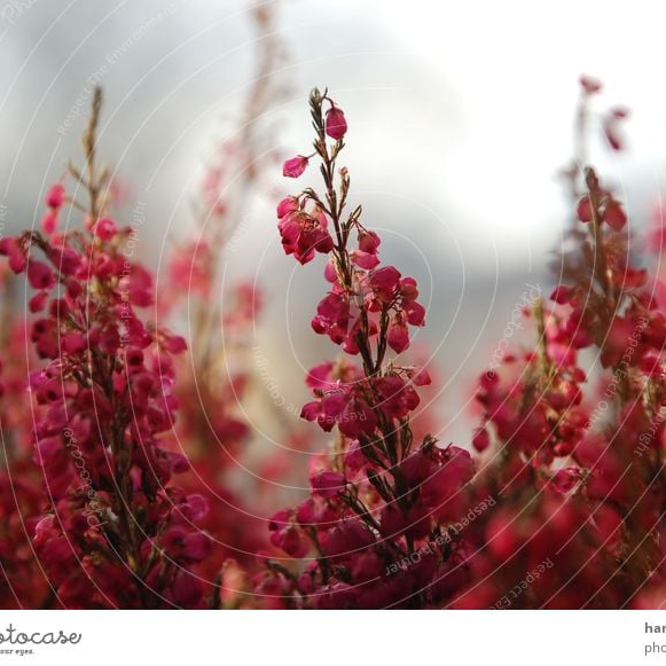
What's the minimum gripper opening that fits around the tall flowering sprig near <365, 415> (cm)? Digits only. 2.9
